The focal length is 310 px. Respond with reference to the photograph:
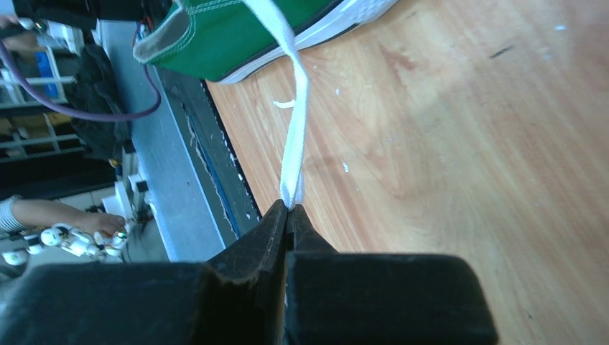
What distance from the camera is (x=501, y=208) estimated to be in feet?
0.42

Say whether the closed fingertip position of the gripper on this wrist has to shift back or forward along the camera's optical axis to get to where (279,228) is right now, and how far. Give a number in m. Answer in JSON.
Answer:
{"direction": "back", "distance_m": 0.042}

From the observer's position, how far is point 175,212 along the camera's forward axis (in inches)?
23.09

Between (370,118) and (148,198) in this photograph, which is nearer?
(370,118)

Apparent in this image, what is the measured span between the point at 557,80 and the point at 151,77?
1.720ft

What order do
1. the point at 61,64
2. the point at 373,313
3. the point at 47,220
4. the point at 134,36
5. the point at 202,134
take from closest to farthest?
the point at 373,313 < the point at 202,134 < the point at 134,36 < the point at 47,220 < the point at 61,64

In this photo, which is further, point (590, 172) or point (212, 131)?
point (212, 131)

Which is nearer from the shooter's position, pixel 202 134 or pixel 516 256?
pixel 516 256

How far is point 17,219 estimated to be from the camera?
79.3 centimetres

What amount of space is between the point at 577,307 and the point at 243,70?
0.751 feet

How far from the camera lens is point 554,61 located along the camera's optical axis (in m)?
0.10

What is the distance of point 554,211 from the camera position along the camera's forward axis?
113mm

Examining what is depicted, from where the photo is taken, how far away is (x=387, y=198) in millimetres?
175

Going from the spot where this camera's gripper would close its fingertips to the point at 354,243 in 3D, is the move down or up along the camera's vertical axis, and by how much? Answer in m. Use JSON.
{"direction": "down", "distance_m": 0.030}

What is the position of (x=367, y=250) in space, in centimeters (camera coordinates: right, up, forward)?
(4.2, -5.1, 19.7)

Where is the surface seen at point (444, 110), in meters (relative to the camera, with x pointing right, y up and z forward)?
(0.064, 0.027, 0.137)

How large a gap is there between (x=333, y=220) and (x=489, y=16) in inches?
5.79

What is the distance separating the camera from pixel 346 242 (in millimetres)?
212

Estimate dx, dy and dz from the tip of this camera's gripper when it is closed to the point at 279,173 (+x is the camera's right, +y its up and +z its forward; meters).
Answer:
(-0.013, 0.016, 0.113)

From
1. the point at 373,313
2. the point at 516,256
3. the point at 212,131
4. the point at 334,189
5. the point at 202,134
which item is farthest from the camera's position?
the point at 202,134

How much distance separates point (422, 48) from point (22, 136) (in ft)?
17.00

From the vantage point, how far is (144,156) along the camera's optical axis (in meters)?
0.71

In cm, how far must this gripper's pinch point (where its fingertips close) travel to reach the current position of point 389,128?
6.7

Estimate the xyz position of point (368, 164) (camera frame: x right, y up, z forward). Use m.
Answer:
(0.039, 0.004, 0.180)

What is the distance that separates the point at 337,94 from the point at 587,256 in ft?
0.44

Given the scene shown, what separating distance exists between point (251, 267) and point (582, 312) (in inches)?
4.95

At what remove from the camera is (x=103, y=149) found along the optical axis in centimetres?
80.7
